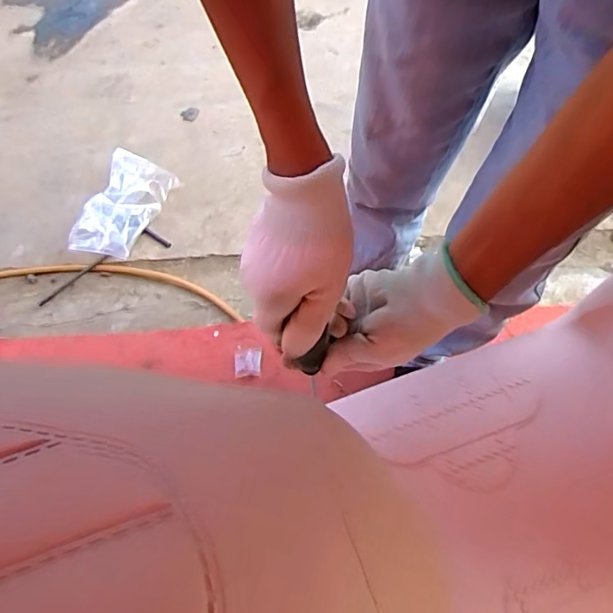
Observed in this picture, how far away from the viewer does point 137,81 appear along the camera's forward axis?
154.1 cm

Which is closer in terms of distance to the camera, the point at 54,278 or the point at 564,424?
the point at 564,424

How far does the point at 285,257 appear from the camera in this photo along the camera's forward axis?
29.5 centimetres

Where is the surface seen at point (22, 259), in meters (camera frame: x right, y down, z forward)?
(-0.709, -0.118, 1.231)

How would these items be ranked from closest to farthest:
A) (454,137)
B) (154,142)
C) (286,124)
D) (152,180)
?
1. (286,124)
2. (454,137)
3. (152,180)
4. (154,142)

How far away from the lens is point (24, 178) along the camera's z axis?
1377 millimetres

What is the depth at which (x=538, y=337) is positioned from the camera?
2.031ft

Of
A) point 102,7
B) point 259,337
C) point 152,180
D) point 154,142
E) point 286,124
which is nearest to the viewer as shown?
point 286,124

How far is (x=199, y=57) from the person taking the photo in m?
1.661

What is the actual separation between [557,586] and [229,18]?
1.709 ft

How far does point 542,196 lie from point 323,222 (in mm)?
132

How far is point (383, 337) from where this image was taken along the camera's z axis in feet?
1.183

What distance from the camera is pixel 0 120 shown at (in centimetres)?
149.4

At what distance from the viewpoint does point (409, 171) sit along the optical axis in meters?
0.595

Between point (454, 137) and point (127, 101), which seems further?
point (127, 101)

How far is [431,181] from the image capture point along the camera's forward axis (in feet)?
2.011

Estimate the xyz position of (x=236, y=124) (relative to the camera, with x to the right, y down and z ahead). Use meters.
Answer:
(-0.206, -0.533, 1.446)

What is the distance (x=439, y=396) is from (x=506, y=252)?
0.276 m

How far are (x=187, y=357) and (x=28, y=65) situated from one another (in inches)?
49.32

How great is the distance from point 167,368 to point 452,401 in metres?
0.618

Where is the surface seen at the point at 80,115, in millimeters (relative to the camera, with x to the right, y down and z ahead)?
(-676, -572, 1477)

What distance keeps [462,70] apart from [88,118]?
1.320m

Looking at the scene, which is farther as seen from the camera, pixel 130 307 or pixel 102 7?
pixel 102 7
